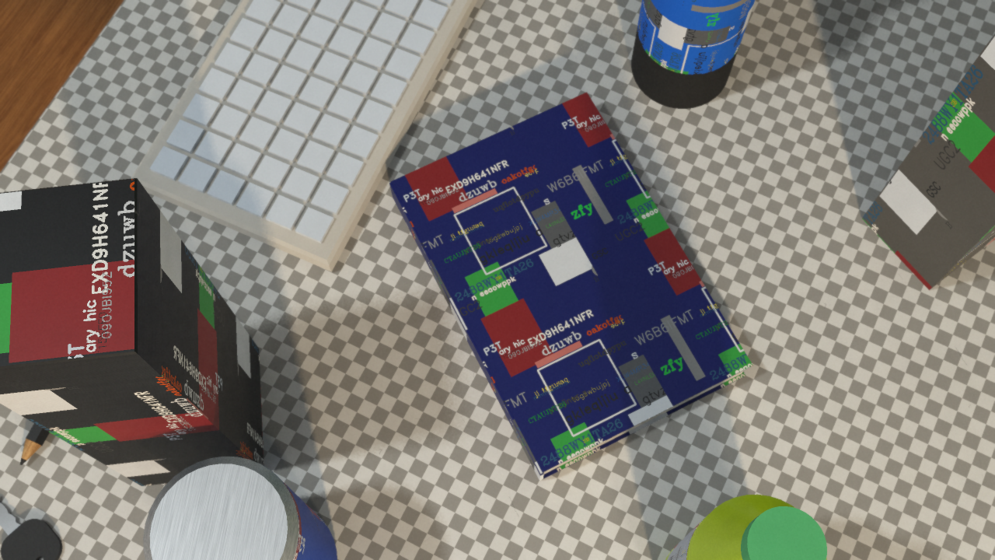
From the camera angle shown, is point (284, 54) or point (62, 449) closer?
point (62, 449)

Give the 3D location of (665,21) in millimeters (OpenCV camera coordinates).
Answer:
(90, -139, 610)

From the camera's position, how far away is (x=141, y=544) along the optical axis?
1.959 feet

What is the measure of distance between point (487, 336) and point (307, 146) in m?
0.157

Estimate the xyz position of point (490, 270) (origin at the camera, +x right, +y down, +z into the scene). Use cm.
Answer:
(-0.4, -0.5, 62.6)

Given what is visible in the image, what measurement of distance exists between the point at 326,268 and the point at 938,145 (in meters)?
0.331

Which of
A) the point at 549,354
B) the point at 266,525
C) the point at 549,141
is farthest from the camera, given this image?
the point at 549,141

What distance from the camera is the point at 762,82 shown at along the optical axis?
0.689 meters

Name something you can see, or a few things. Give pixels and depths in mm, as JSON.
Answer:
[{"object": "book", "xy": [567, 284], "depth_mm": 622}]

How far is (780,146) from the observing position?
2.209ft

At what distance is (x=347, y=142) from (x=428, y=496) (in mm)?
208

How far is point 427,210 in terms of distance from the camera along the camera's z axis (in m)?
0.639

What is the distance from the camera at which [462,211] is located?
25.13 inches

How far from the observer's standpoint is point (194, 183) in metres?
0.651

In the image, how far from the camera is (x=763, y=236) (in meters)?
0.653

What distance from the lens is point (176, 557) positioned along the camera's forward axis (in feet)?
1.557

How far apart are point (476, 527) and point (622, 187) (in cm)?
20.5
